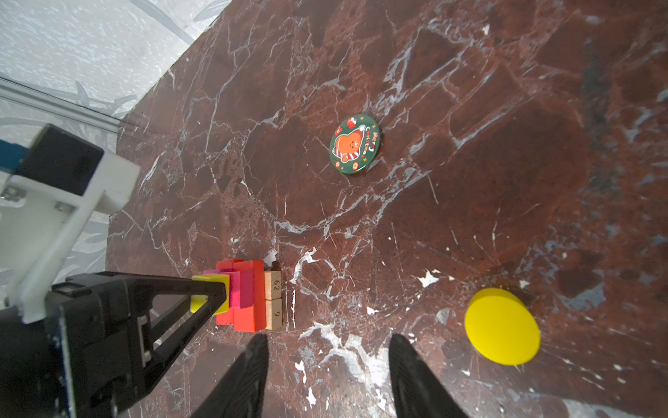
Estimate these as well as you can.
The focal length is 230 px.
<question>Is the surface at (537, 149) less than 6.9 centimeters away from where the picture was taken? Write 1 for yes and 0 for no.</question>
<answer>0</answer>
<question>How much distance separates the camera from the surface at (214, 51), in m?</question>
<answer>Around 0.373 meters.</answer>
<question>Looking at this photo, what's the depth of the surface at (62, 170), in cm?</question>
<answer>Around 12.6 centimeters.</answer>
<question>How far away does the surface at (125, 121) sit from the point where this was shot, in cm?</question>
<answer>Around 58.4 centimeters.</answer>
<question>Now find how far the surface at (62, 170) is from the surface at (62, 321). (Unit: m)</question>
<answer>Around 0.074 meters.</answer>
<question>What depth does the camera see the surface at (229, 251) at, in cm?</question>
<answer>Around 29.4 centimeters.</answer>
